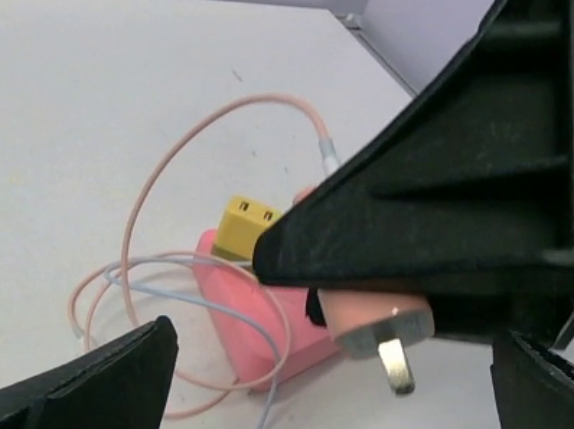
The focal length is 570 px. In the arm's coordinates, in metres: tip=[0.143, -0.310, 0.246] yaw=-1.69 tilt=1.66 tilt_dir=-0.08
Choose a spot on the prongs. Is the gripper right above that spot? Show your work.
Prongs: pixel (398, 364)
Going straight down, the gripper lands at: (331, 336)
Gap right in the picture ≈ 0.016 m
Gap up in the picture ≈ -0.008 m
Picture right, in the arm's axes = (cos(yaw), sin(yaw)) = (cos(-1.69), sin(-1.69)) = (-0.119, -0.993)
Picture up, in the arm's axes = (-sin(yaw), cos(yaw)) = (0.993, -0.119)
Move = gap right × picture right + gap up × picture up = 0.016 × (-0.119, -0.993) + (-0.008) × (0.993, -0.119) = (-0.010, -0.015) m
Target = tip + move = (0.143, -0.310) + (-0.010, -0.015) = (0.133, -0.325) m
Distance to move = √((-0.010)² + (-0.015)²) = 0.018 m
Lined up (within 0.02 m)? 0.018 < 0.02, so yes
